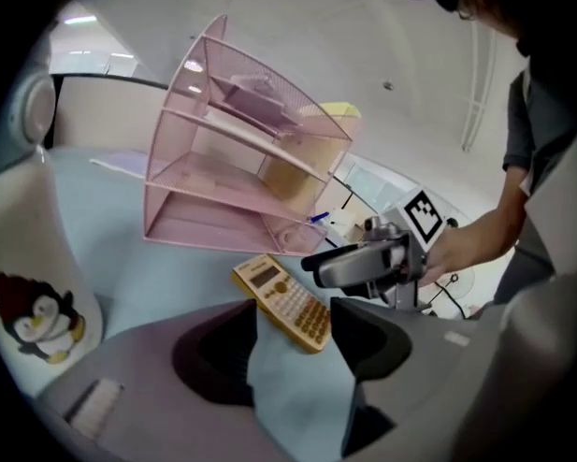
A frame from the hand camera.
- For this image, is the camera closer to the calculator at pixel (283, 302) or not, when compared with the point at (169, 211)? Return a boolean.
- true
